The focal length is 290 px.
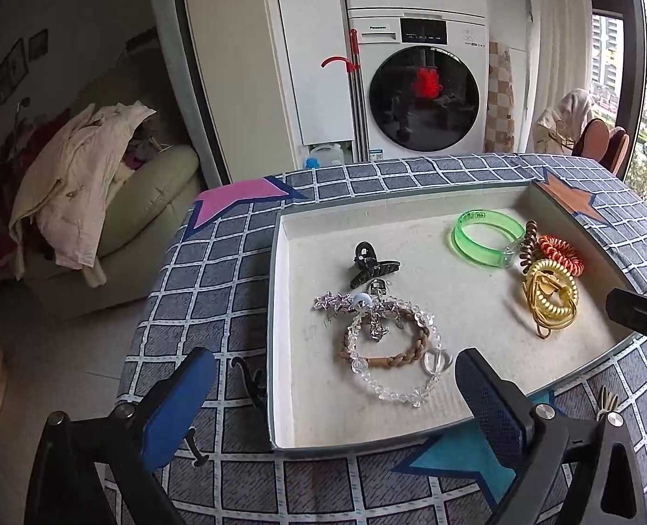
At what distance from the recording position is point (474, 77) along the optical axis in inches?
36.95

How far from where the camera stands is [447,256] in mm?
240

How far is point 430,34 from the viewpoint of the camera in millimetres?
835

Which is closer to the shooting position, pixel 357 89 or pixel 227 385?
pixel 227 385

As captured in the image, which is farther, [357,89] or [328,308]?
[357,89]

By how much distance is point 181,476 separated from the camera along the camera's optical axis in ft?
0.445

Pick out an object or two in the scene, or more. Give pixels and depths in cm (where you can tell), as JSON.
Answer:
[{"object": "star clip", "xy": [331, 299], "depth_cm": 21.6}, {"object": "clear bead bracelet", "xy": [392, 358]}]

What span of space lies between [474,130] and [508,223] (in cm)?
117.2

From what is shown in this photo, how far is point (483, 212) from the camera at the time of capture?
26.2 cm

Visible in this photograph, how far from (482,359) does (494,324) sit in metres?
0.118

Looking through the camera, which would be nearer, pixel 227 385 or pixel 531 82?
pixel 227 385

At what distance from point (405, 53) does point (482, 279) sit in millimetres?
1123

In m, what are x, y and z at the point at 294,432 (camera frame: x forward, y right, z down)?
(0.153, -0.019, 0.103)

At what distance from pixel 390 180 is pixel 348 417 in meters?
0.299

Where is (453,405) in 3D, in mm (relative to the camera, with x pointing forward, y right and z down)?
(147, 78, 88)

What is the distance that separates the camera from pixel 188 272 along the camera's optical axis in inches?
11.28

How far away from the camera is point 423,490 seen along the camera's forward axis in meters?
0.115

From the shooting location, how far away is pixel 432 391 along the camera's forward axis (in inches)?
6.19
